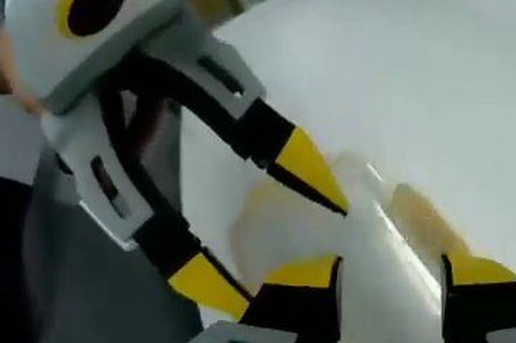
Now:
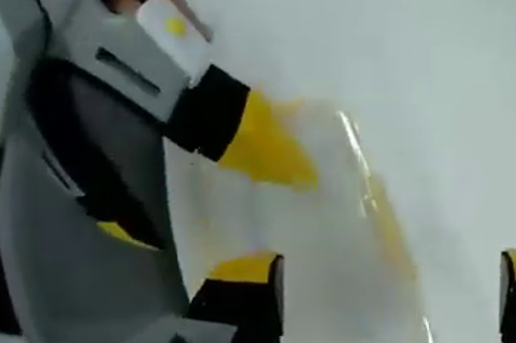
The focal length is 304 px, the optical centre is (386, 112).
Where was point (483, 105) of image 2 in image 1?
[489, 134]
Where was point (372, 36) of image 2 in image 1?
[369, 105]
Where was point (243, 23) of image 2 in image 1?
hidden
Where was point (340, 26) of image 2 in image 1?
[338, 104]
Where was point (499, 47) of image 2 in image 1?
[489, 80]
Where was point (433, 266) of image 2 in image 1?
hidden
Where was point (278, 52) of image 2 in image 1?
hidden
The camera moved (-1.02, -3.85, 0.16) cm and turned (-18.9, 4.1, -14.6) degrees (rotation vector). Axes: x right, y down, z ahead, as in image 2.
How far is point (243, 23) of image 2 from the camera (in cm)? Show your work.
Match in image 1: hidden, so can't triangulate
Depth by eye ≈ 29.9 cm
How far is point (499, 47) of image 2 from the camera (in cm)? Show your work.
Match in image 1: (489, 80)
Lens distortion: too large to triangulate
Depth by eye ≈ 27.7 cm
